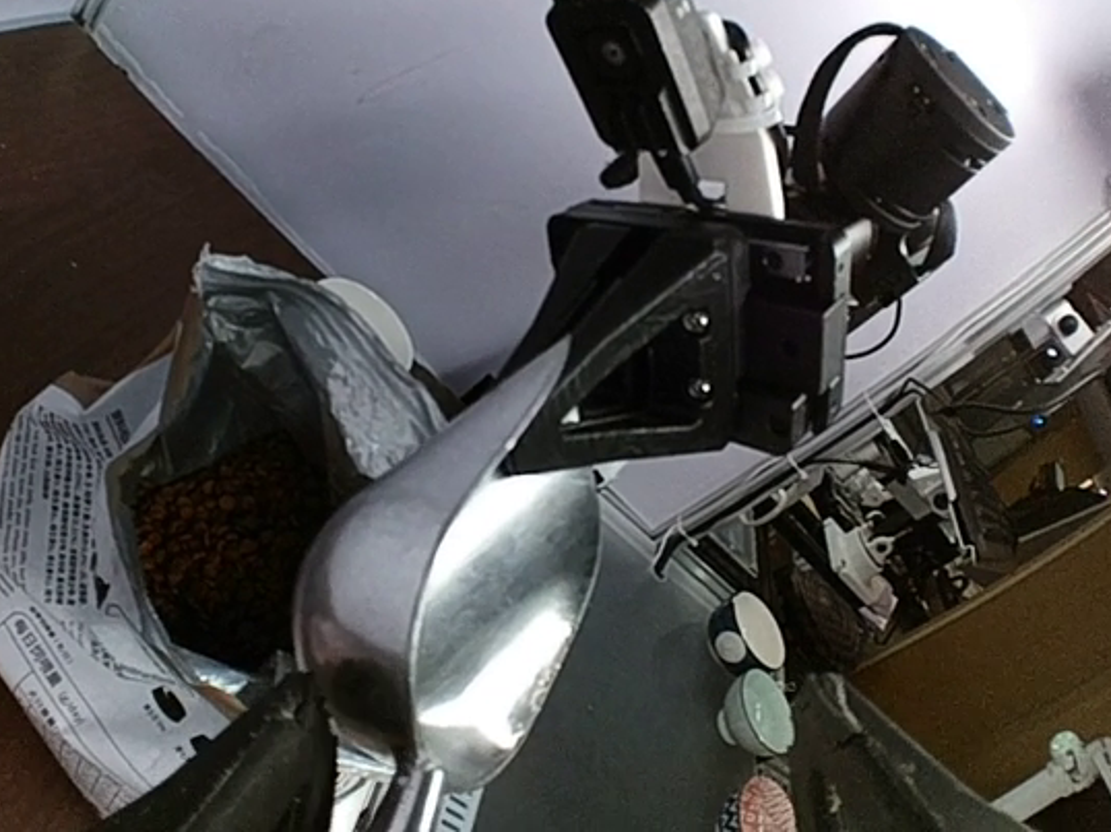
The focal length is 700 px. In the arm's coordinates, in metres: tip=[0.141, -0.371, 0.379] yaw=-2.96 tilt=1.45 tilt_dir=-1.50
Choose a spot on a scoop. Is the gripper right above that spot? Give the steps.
Scoop: pixel (403, 641)
Spot straight below the gripper: (475, 755)
Offset right in the image ≈ -0.026 m
Offset up in the image ≈ 0.004 m
Image right, in the arm's axes = (cos(yaw), sin(yaw)) = (cos(-2.96), sin(-2.96)) = (-0.984, -0.181)
Image up, in the arm's axes = (-sin(yaw), cos(yaw)) = (0.181, -0.984)
Move = offset right × image right + offset up × image up = -0.026 × (-0.984, -0.181) + 0.004 × (0.181, -0.984) = (0.026, 0.001) m
New position = tip + move = (0.141, -0.371) + (0.026, 0.001) = (0.167, -0.370) m
Distance to move = √(0.026² + 0.001²) = 0.026 m
Lined up (within 0.02 m)? 0.026 ≥ 0.02, so no
